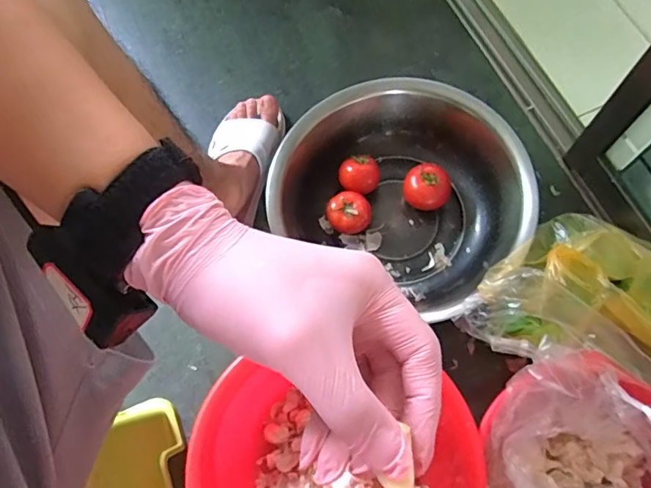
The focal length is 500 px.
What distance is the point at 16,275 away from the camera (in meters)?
0.32

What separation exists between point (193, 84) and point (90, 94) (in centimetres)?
75.7

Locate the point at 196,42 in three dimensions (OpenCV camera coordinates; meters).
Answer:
(-0.250, -0.388, 0.957)

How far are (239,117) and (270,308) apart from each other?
69.7 centimetres

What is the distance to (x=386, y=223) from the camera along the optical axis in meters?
0.80

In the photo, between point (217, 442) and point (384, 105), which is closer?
point (217, 442)

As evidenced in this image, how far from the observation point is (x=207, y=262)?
0.692 feet

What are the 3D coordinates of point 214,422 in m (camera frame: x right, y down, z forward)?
(-0.139, 0.224, 0.621)

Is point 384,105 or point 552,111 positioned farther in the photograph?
point 552,111

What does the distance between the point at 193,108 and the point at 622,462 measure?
2.826 ft

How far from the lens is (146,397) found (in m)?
0.75

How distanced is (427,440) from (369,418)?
0.03m

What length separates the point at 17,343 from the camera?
324 millimetres

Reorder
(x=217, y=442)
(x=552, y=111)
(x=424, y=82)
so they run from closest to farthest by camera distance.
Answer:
(x=217, y=442) < (x=424, y=82) < (x=552, y=111)

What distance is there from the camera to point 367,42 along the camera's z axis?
3.053ft

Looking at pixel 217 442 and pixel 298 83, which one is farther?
pixel 298 83

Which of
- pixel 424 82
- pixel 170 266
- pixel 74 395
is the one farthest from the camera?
pixel 424 82

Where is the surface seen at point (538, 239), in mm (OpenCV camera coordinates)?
(300, -6, 698)

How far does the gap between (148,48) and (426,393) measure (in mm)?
936

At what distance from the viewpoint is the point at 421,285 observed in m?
0.76

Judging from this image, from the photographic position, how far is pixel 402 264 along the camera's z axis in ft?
2.56

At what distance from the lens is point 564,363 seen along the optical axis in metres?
0.57

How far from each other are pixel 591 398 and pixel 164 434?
550 mm
